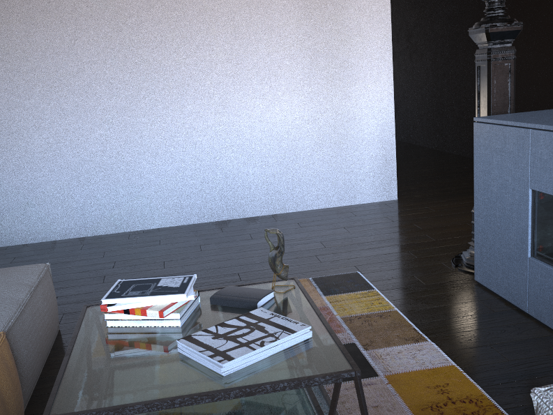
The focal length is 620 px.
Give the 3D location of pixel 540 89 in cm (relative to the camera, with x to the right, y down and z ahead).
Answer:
(239, -106, 569)

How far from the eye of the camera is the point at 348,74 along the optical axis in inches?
198

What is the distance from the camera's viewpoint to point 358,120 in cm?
511

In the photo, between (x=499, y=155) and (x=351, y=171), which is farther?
(x=351, y=171)

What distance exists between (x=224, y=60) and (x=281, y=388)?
371 cm

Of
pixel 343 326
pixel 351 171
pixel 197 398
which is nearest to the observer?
pixel 197 398

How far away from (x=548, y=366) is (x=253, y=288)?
1.14 metres

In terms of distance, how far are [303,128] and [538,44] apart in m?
2.36

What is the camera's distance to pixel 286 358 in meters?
1.60

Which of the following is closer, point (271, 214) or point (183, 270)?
point (183, 270)

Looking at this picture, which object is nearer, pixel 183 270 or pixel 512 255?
pixel 512 255

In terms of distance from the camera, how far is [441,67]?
7.67m

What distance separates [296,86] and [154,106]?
113 cm

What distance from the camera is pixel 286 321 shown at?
1.76 metres

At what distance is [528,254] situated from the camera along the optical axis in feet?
8.76

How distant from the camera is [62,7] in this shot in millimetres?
4560

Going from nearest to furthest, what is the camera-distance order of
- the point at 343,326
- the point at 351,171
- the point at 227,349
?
the point at 227,349, the point at 343,326, the point at 351,171

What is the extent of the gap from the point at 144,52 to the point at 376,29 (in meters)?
1.83

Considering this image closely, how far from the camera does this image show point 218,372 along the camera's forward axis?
5.06 feet

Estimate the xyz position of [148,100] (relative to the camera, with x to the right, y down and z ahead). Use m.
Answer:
(-0.99, -0.83, 4.79)

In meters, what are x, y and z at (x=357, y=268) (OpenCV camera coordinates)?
(0.47, 0.35, 3.58)

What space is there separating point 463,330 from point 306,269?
3.86ft

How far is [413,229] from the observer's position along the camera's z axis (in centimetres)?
430
